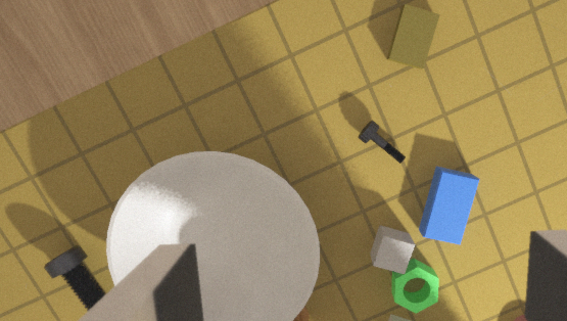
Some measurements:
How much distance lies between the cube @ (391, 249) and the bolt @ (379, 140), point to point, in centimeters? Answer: roughly 9.3 cm
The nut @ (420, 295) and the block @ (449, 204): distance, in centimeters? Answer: approx 9.2 cm
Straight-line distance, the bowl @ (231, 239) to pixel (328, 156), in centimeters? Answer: Just about 11.4 cm.
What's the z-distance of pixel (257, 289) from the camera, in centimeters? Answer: It's roughly 40.1 cm from the lens.
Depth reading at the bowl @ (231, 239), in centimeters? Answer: Roughly 40.6 cm.
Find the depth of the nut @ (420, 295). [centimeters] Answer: Roughly 39.3 cm.
